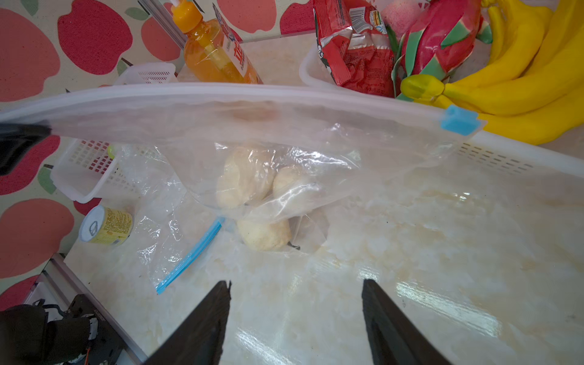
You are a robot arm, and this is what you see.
the blue slider maximum length ... 2 centimeters
camera depth of the blue slider ... 10 centimeters
depth reading for the yellow can ... 44 centimeters
